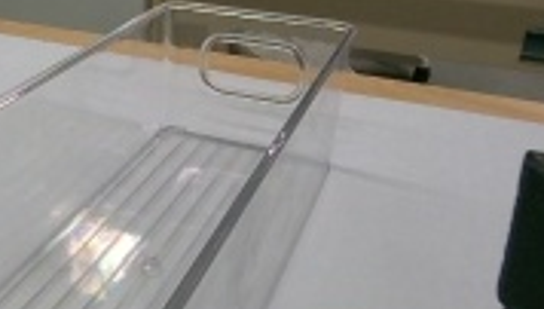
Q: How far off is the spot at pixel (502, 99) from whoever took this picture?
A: 518 millimetres
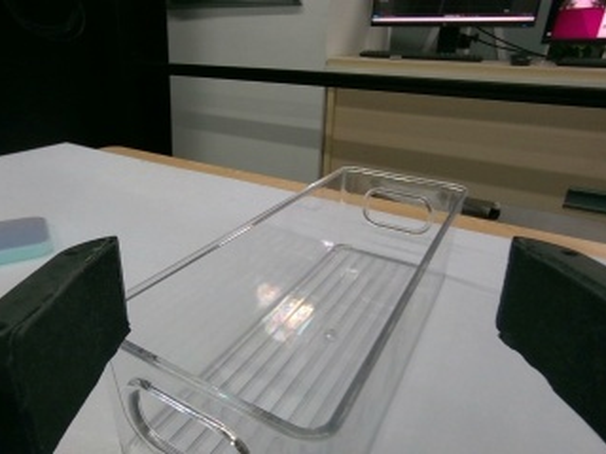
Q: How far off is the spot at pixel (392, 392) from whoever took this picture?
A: 209 millimetres
